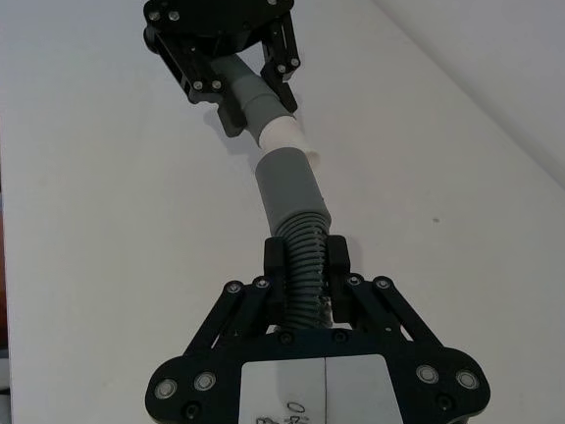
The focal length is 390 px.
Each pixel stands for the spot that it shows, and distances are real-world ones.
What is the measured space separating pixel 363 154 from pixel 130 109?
22.0 centimetres

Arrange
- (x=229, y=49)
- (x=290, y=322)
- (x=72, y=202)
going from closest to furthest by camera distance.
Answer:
(x=290, y=322) < (x=229, y=49) < (x=72, y=202)

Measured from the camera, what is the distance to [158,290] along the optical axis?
0.257 metres

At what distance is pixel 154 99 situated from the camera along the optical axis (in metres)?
0.367

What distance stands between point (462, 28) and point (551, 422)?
0.373 meters

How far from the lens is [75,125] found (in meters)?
0.342

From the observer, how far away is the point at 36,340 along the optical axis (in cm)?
22.9

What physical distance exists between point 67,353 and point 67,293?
1.58 inches

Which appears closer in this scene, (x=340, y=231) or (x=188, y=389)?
(x=188, y=389)

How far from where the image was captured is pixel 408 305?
0.139 metres

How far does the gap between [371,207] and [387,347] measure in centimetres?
22.0

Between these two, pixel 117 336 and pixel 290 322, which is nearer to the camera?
pixel 290 322

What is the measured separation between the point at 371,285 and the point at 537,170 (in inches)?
11.93

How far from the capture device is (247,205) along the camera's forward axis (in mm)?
309

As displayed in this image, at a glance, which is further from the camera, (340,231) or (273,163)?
(340,231)

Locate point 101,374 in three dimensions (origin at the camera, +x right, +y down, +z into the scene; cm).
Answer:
(-10.2, 9.1, 21.9)

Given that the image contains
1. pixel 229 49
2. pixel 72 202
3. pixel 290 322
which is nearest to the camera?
pixel 290 322

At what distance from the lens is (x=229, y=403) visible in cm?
9.8

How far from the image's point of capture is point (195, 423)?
0.310 ft

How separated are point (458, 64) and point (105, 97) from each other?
37.5 centimetres

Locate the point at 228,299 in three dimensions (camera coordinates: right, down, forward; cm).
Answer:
(-2.0, 3.3, 14.5)

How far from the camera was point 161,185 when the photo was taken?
1.021 ft

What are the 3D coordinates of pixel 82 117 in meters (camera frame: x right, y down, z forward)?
(-0.180, -0.086, 0.349)
